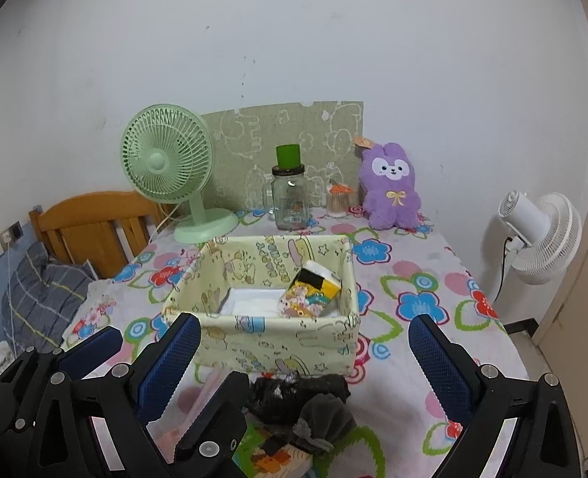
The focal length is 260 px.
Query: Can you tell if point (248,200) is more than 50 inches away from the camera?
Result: no
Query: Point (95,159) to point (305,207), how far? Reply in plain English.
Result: They're about 29.5 inches apart.
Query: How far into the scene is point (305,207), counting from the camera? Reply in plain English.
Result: Looks like 22.2 inches.
